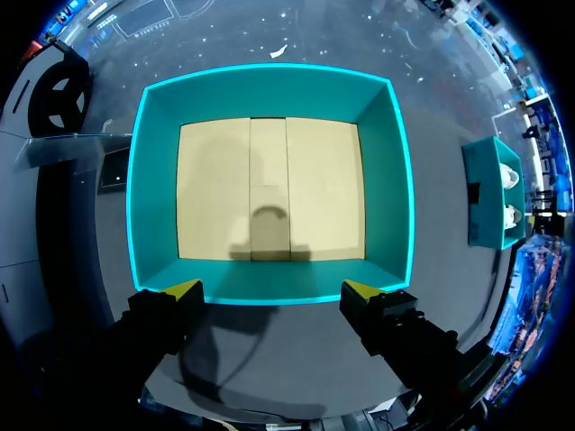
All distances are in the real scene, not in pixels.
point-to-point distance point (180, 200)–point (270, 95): 0.245 m.
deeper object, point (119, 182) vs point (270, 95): Point (119, 182).
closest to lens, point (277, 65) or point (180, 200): Point (277, 65).
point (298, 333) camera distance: 0.342 m.
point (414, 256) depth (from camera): 0.358 m.
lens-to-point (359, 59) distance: 0.337 m.
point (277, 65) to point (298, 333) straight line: 0.466 m.
